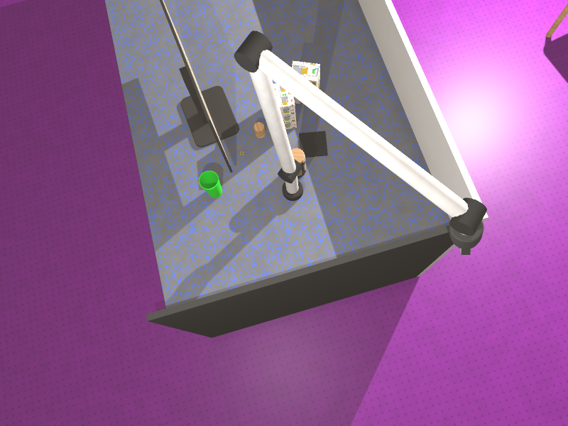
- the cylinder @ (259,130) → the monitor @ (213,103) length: 0.2 m.
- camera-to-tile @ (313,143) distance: 1.7 m.
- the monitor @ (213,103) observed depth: 1.8 m.
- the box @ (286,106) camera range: 1.6 m.
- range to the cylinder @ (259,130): 1.7 m.
